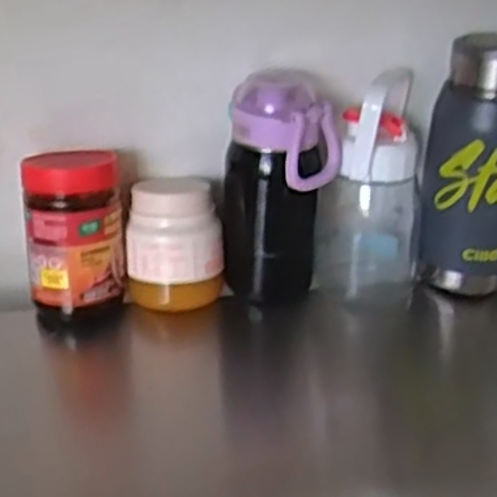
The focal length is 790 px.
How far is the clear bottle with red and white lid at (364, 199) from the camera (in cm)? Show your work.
Opposite edges: (381, 72), (366, 305)
Actual span ≈ 20.2 cm
Span in the image = √((381 − 366)² + (305 − 72)²) = 233 px
Depth = focal length × actual span / span in the image = 790 × 20.2 / 233 = 68.5 cm
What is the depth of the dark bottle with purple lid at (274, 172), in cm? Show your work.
Opposite edges: (289, 69), (274, 301)
Actual span ≈ 19.1 cm
Span in the image = √((289 − 274)² + (301 − 69)²) = 232 px
Depth = focal length × actual span / span in the image = 790 × 19.1 / 232 = 65.0 cm
